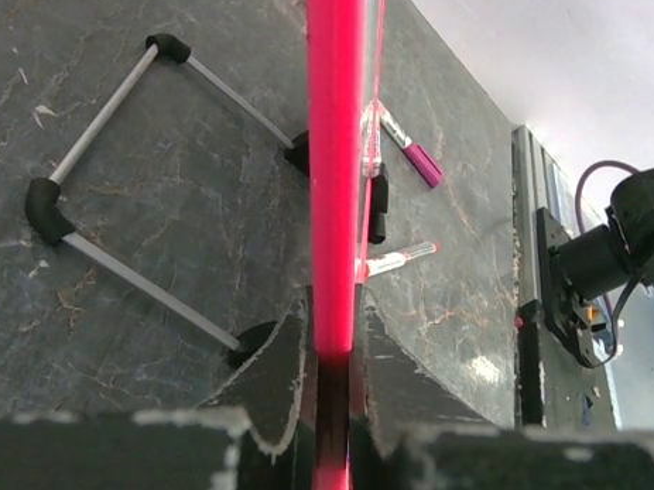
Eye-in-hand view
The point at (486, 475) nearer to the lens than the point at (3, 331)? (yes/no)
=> yes
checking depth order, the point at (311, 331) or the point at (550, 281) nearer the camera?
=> the point at (311, 331)
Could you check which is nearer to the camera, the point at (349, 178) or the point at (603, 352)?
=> the point at (349, 178)
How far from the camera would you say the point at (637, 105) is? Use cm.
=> 80.1 centimeters
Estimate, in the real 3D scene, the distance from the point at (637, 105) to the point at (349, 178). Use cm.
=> 85.1 centimeters
